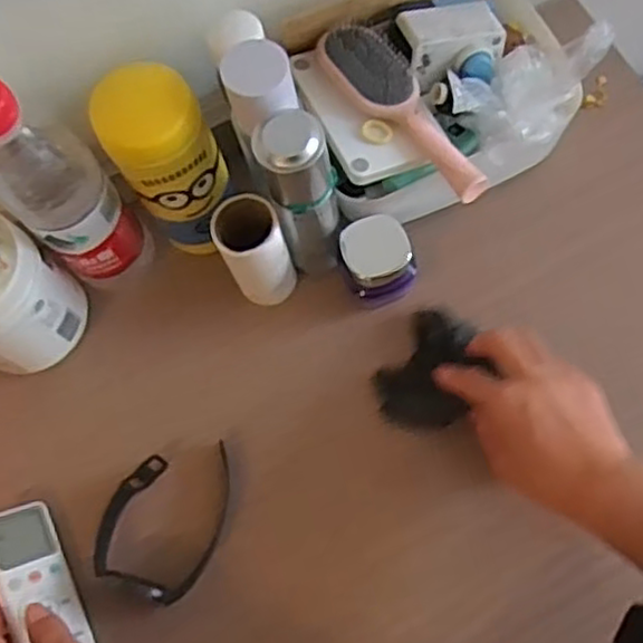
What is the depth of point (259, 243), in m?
0.528
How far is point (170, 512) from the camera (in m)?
0.514
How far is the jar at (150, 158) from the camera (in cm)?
53.9
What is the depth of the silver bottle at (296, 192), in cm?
52.4
